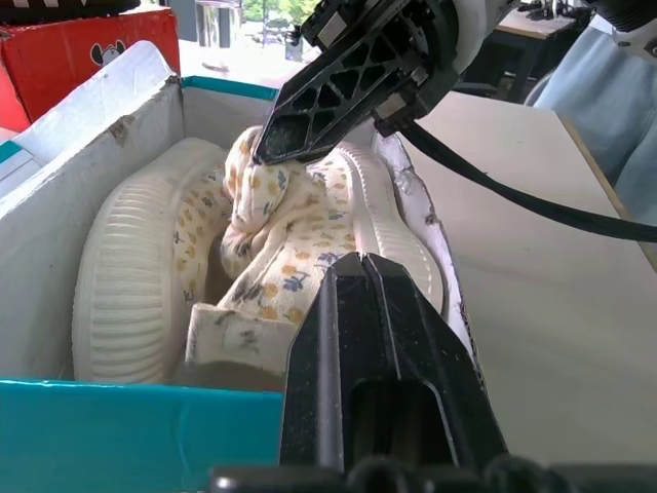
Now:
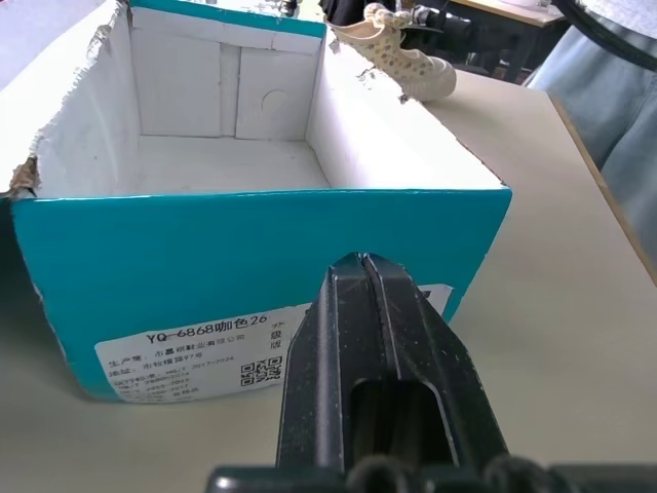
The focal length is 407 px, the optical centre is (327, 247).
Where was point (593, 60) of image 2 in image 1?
[601, 75]
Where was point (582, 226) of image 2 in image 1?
[602, 255]
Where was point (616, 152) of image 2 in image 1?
[630, 164]
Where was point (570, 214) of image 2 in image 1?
[588, 242]
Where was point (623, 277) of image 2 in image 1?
[648, 309]
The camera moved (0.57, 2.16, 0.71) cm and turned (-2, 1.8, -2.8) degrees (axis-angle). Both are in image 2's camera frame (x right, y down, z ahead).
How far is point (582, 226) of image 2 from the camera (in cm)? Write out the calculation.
Same point in image 1: (602, 255)
Lens distortion: small
Without the rotation = (602, 255) rotated by (2, -1.8, 2.8) degrees = (583, 254)
Shift in y = 254 - 226 = 28 px
Pixels from centre = 254 - 247 = 7 px
Depth = (focal length * move down - pixels from centre * move ahead) / shift = (407 * 2.16 - 7 * 0.71) / 28 = (879.12 - 4.97) / 28 = 874.15 / 28 = 31.2 cm
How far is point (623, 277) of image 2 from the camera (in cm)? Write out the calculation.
Same point in image 1: (648, 309)
Lens distortion: too large to triangulate
Depth by eye ~ 26.4 cm
